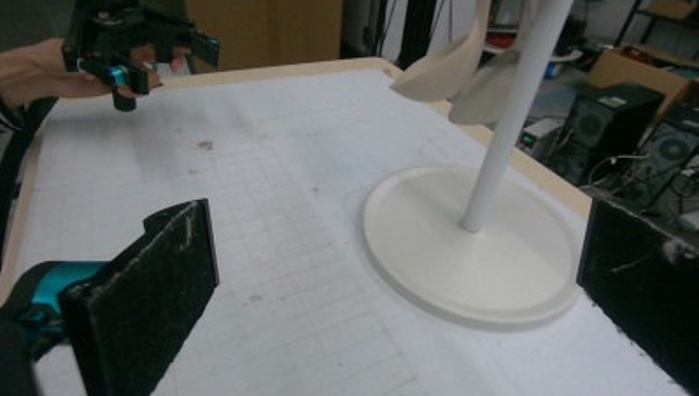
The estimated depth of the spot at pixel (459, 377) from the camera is 25.7 cm.
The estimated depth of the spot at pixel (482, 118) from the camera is 33.1 cm.
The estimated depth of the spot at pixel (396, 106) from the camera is 58.6 cm.
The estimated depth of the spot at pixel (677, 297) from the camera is 6.4 cm.
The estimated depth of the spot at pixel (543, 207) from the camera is 39.2 cm.
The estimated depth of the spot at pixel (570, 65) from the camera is 277.4 cm.
